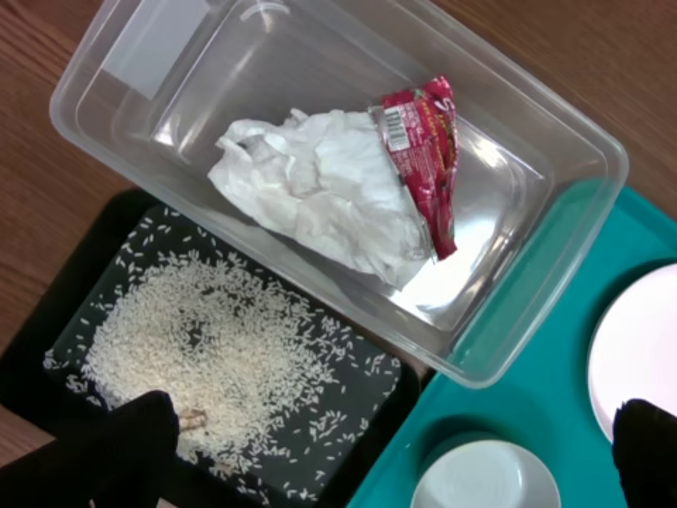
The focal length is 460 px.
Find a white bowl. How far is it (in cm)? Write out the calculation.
Position in the image: (488, 474)
Edge pixels: (423, 474), (550, 474)
Apparent span = 550 − 423 = 127 px
True span ≈ 10.5 cm
Distance = focal length × true span ÷ apparent span = 460 × 10.5 ÷ 127 = 38.0 cm
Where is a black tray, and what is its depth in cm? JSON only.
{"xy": [27, 387], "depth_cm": 35.5}
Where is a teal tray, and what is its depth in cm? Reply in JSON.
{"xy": [532, 408], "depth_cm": 40.2}
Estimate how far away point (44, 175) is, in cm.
35.6
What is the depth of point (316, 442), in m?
0.39
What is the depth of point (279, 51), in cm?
36.7
